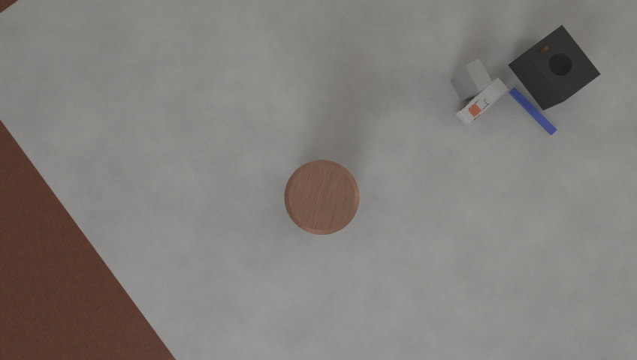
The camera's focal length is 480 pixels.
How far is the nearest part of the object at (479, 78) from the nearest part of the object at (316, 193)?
Around 6.4 inches.
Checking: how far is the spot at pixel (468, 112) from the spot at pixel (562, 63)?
Around 4.3 inches.
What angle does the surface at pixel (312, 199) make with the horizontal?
Around 0°.
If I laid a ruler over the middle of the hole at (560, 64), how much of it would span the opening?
Around 1.0 inches.
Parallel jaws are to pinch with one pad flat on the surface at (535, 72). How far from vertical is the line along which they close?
Around 90°.
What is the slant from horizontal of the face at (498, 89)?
Around 0°.
